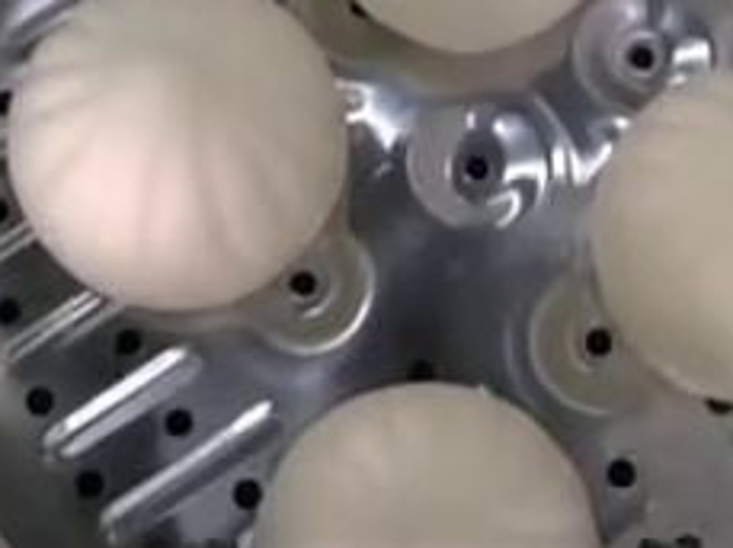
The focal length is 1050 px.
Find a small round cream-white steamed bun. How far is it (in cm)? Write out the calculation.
Position in the image: (177, 110)
Endpoints: (8, 144), (347, 144)
Size in the image = 347 - 8 = 339 px
True size ~ 7.3 cm
Distance from the camera = focal length * true size / size in the image = 1050 * 7.3 / 339 = 22.6 cm
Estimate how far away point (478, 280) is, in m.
0.255
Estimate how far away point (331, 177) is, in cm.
23.4
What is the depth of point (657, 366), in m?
0.243
